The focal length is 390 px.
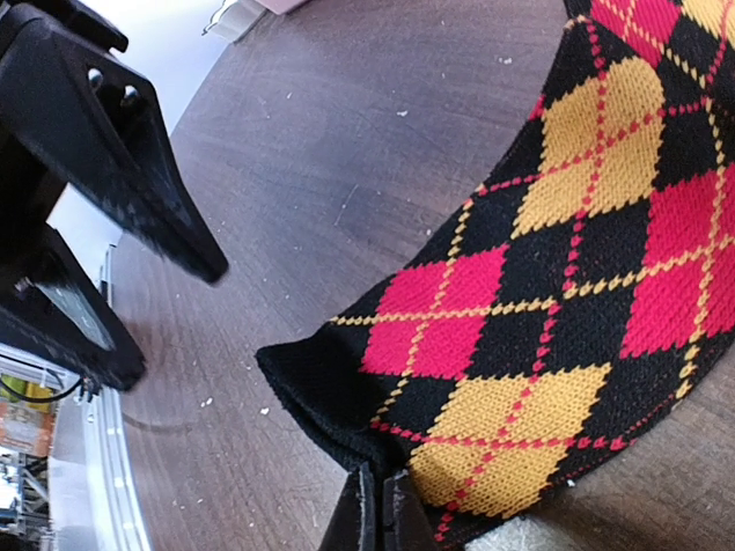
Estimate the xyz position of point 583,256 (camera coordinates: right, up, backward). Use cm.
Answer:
(4.9, 0.4, -7.9)

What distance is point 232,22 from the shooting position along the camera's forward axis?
406 mm

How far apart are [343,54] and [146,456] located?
0.287 m

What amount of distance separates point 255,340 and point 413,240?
86 mm

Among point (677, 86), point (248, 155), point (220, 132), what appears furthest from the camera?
point (220, 132)

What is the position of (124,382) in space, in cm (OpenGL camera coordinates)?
(-7.1, -3.1, -9.7)

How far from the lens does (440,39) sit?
0.495ft

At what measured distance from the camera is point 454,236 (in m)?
0.107

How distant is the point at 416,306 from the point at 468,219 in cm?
2.8

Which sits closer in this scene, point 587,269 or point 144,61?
point 587,269

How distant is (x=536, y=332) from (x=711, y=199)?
5.1 centimetres

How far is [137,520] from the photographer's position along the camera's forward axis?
0.670ft

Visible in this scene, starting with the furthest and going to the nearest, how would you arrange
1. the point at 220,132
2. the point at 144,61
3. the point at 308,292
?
the point at 144,61, the point at 220,132, the point at 308,292

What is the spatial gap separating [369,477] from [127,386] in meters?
0.074

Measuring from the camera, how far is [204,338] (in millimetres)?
202

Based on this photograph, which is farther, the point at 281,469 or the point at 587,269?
the point at 281,469

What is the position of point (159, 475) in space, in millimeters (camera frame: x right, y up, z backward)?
(-128, -123, -197)

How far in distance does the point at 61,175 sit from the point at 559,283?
11.5 centimetres

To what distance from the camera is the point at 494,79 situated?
4.80 inches

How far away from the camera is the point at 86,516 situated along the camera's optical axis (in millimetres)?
295

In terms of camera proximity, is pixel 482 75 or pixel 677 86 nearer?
pixel 677 86

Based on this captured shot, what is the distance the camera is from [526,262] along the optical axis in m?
0.089

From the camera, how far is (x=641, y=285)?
6.9cm
